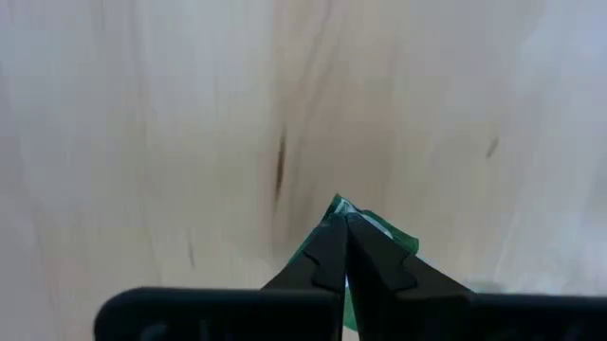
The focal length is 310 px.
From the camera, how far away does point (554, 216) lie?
0.146 m

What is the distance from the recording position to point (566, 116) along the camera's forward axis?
13.5cm

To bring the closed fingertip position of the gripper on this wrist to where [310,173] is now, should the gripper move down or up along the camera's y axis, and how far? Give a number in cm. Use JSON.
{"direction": "up", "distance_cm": 1.9}

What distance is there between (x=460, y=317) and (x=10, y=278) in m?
0.174

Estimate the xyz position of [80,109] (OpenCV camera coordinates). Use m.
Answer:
(-0.087, -0.025, 0.116)

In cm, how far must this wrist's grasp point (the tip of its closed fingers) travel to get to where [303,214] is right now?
2.8

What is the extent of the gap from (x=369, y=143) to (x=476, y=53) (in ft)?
0.186

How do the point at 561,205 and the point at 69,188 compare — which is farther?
the point at 561,205

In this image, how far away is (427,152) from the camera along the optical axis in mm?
133

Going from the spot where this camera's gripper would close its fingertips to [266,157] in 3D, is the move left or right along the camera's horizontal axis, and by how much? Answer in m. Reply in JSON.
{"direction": "left", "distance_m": 0.027}

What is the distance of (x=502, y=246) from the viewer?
0.148 meters

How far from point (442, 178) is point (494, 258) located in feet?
0.170

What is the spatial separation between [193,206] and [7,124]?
7.5 centimetres

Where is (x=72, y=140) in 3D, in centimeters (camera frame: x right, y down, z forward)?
(-9.2, -1.3, 11.9)

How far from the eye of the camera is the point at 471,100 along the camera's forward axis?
129 millimetres

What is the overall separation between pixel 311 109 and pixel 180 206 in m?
0.068

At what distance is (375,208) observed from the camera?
137 mm

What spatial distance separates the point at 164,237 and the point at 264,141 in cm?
6.0

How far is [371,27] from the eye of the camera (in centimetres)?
11.9

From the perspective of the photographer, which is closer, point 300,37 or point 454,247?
point 300,37

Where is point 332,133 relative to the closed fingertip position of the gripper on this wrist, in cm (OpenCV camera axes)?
(0.1, -3.6, 1.8)

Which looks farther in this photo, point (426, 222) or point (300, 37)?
point (426, 222)

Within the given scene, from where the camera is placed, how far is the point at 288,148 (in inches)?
5.01

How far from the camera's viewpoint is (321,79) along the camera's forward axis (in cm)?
12.2

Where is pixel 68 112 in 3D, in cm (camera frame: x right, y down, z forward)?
(-9.1, -2.3, 11.6)
